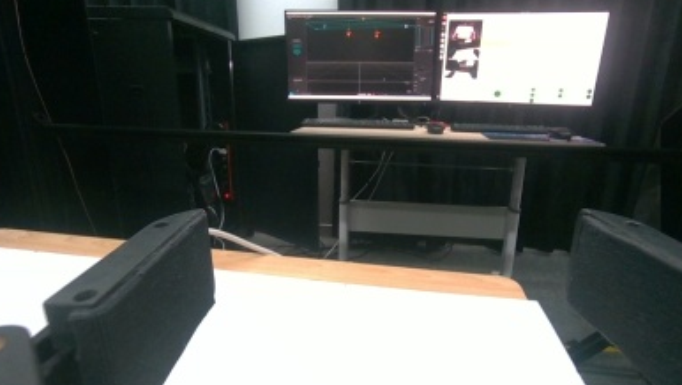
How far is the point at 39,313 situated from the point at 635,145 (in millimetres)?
2514

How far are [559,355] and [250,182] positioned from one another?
2000mm

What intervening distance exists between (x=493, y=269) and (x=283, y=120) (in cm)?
140.2

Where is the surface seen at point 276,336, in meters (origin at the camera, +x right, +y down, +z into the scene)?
(-0.055, 0.123, 0.327)

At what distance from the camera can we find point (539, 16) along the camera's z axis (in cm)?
148.4

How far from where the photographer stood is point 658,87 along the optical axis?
1.920 m

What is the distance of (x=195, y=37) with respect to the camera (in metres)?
1.884

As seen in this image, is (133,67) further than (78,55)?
Yes

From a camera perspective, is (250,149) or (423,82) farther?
(250,149)

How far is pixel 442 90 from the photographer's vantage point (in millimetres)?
1655

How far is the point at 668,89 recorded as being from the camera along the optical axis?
1.917m

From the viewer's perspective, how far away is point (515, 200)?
5.513 feet

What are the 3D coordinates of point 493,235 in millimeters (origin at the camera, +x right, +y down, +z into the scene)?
(713, 202, 1771)

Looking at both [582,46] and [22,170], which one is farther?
[582,46]

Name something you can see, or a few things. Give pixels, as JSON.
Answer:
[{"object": "desk", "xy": [447, 136]}]

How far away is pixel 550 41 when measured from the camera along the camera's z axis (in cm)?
149.4

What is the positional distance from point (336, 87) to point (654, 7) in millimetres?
1636

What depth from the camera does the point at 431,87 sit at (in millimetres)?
1660
